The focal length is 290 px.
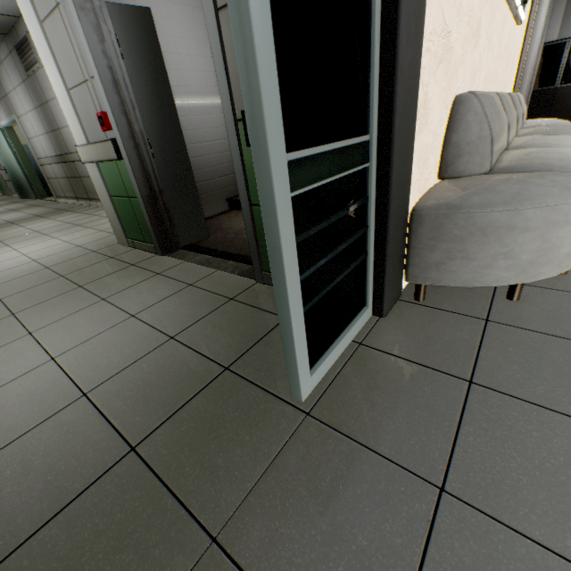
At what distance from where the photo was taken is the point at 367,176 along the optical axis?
1324mm

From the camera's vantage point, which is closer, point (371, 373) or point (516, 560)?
point (516, 560)

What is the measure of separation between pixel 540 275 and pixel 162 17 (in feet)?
14.8

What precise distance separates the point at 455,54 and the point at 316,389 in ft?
7.19

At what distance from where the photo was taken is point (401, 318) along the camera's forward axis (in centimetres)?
165

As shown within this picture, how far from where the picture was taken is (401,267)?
1732mm

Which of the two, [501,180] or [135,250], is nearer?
[501,180]

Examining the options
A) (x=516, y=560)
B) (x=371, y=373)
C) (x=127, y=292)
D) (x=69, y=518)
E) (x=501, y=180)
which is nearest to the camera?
(x=516, y=560)

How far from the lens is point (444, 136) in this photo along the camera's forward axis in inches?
71.5

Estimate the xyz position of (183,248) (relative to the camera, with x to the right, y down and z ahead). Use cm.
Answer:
(-115, -42, 322)

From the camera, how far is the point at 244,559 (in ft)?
2.61

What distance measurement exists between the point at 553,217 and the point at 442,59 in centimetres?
106

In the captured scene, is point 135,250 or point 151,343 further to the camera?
point 135,250

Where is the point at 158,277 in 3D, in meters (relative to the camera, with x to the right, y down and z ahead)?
(-1.15, -0.07, 2.58)

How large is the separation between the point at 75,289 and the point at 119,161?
1.29m

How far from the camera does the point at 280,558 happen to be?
0.79m

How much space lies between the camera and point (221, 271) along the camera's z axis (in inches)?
99.7

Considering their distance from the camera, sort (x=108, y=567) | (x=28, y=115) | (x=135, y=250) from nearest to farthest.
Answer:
(x=108, y=567)
(x=135, y=250)
(x=28, y=115)

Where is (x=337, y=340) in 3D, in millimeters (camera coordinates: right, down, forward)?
(260, 274, 1425)

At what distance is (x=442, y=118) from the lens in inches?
73.8

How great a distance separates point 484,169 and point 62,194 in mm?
9634

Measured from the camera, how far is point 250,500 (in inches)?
36.2

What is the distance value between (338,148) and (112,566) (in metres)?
1.50
